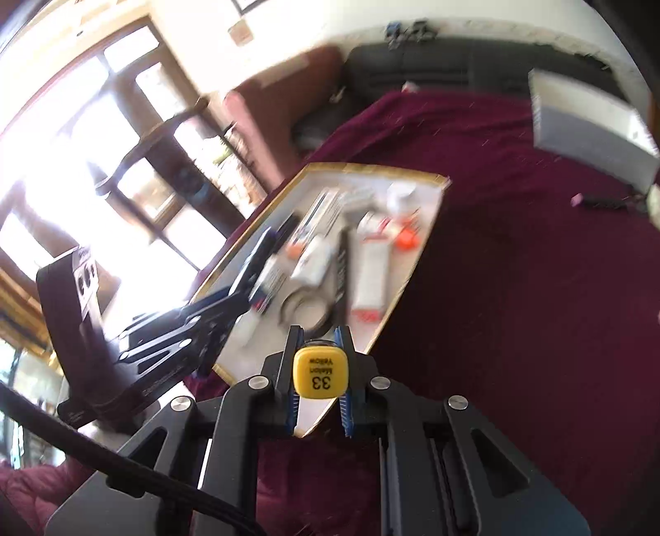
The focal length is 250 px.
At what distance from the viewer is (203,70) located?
2.076m

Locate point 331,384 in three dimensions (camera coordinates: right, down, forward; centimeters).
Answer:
(0.4, 3.5, 7.3)

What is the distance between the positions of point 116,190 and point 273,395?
69.9 cm

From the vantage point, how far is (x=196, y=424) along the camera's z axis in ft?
0.209

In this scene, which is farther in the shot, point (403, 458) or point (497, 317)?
point (497, 317)

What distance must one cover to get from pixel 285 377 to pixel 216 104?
3.531 m

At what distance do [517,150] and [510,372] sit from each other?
0.376m

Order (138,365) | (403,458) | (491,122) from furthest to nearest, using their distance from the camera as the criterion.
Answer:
(491,122), (138,365), (403,458)

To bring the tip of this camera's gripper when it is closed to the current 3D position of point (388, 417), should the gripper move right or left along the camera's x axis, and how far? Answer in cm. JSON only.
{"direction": "right", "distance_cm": 2.0}

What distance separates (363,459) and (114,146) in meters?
3.305

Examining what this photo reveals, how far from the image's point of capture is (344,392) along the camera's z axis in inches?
2.92

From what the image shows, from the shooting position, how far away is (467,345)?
0.199m

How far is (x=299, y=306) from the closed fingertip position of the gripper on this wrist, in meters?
0.160

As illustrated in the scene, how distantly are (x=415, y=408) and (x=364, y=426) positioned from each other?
1.7 cm

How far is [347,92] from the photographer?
1365 mm

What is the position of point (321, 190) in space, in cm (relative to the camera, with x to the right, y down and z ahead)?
(0.7, -13.3, 40.5)

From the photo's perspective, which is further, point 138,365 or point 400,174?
point 400,174

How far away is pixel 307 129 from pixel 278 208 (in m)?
1.128

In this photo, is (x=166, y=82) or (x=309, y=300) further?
(x=166, y=82)

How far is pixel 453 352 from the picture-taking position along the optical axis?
20.1 cm

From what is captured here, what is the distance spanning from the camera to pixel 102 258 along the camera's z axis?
2148 millimetres

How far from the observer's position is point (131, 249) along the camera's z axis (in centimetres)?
238.6

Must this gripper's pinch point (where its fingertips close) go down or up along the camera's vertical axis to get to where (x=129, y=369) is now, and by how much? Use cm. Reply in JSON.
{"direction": "down", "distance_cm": 2.3}

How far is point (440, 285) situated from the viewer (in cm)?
24.4

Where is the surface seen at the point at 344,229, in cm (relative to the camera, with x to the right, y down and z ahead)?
(3.4, -5.2, 31.4)

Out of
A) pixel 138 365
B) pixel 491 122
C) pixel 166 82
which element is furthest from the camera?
pixel 166 82

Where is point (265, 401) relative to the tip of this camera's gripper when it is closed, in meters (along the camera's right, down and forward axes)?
(-0.018, 0.006, -0.055)
